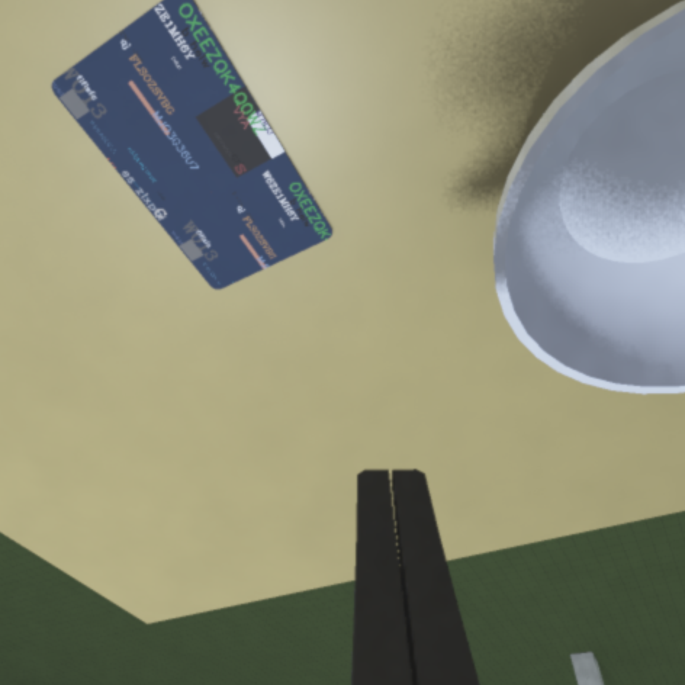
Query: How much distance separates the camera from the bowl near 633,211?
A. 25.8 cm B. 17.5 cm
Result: B. 17.5 cm
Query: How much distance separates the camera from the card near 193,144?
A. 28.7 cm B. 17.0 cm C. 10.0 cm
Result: B. 17.0 cm
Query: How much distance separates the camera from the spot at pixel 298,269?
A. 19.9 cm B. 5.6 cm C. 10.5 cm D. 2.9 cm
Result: A. 19.9 cm
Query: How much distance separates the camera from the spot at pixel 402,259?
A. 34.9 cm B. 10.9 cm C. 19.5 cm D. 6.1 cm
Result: C. 19.5 cm
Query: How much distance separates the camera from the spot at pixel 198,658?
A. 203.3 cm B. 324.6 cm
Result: A. 203.3 cm
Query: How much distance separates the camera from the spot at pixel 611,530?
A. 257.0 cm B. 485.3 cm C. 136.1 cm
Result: C. 136.1 cm
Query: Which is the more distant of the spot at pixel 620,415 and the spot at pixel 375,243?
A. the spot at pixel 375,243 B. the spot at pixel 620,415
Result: B. the spot at pixel 620,415
